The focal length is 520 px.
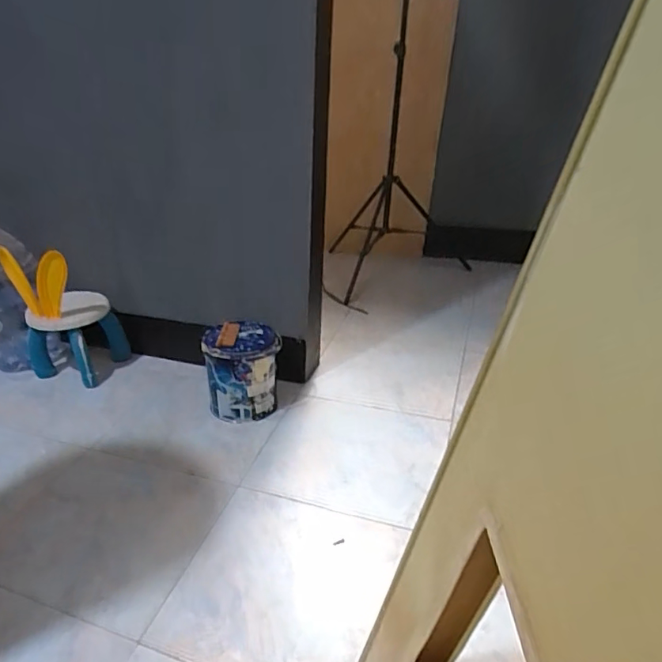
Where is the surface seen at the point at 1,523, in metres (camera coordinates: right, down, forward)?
(-0.677, 0.389, 0.925)

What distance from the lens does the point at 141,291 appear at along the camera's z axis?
1.50 meters

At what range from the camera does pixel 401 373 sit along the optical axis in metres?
1.54

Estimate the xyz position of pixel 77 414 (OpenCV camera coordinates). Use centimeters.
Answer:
(-69.7, 22.3, 131.9)

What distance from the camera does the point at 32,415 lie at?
1321mm

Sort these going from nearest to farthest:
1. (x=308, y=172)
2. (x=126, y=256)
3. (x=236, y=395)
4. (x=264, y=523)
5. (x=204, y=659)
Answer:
(x=204, y=659), (x=264, y=523), (x=308, y=172), (x=236, y=395), (x=126, y=256)

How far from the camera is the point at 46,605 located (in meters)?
0.76

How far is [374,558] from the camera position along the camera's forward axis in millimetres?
915

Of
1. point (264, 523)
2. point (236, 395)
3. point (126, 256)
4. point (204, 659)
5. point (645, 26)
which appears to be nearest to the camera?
point (645, 26)

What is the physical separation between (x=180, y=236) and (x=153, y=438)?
0.52 metres

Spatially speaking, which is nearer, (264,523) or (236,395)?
(264,523)

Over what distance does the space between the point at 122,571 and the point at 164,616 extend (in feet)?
0.44

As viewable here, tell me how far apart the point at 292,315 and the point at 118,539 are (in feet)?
2.63

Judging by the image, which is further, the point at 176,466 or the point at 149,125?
the point at 176,466

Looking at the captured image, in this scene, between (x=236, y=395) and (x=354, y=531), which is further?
(x=236, y=395)

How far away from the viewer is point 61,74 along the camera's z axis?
1.06 metres

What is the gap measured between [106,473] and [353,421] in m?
0.62

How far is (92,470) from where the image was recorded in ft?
3.53

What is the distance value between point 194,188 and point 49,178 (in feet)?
1.53

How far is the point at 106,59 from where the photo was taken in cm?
92.5

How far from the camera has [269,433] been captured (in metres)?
1.24

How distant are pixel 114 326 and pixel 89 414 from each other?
372 mm

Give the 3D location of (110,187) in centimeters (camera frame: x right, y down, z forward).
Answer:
(-54.1, -34.6, 126.9)
